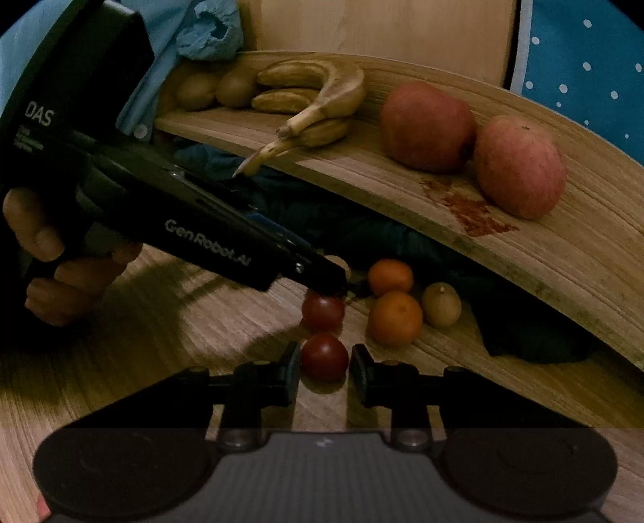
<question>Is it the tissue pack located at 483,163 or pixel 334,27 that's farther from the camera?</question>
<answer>I don't see a tissue pack.</answer>
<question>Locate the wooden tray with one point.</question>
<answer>564,257</answer>
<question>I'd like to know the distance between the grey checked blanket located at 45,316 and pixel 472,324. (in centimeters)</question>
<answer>I can't spot any grey checked blanket.</answer>
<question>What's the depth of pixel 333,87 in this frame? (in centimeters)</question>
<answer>The picture puts pixel 333,87 at a depth of 17.3 centimetres.</answer>
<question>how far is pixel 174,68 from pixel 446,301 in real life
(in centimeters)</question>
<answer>The direct distance between pixel 446,301 and pixel 174,68 works out to 39.7 centimetres.</answer>
